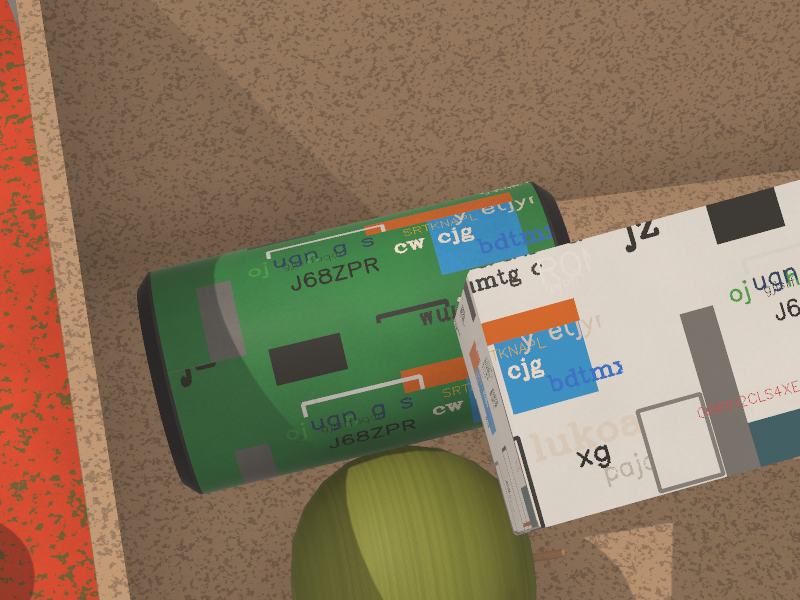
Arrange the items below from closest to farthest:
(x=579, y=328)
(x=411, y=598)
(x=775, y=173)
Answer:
(x=579, y=328), (x=411, y=598), (x=775, y=173)

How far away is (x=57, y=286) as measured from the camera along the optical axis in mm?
541

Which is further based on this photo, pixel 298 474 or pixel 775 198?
pixel 298 474

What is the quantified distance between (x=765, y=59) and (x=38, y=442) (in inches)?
11.11

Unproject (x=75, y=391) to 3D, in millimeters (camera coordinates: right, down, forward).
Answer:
(-76, 21, 519)

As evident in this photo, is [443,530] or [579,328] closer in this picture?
[579,328]

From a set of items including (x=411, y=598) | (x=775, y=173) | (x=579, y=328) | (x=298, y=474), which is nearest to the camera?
(x=579, y=328)

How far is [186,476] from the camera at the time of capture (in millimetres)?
622

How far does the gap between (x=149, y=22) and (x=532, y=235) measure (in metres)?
0.162

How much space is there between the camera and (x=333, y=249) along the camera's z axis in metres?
0.622

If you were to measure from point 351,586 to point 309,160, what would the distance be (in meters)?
0.200

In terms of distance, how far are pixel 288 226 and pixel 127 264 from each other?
0.058 m

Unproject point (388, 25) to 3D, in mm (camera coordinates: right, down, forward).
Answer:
(-4, -90, 725)

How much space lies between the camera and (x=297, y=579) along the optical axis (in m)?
0.629

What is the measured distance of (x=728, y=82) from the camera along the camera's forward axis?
0.776 meters

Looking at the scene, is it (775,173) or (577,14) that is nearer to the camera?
(577,14)

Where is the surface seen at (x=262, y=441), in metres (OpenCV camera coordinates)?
(-0.038, 0.039, 0.615)

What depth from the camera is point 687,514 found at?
707mm

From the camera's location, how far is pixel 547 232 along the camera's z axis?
616 mm

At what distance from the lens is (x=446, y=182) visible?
2.571 ft

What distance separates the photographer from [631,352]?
0.510 meters

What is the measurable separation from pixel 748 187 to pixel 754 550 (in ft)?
0.540

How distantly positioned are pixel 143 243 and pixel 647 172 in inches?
7.21
